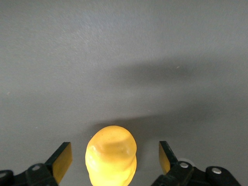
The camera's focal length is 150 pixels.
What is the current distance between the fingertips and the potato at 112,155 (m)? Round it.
0.01 m
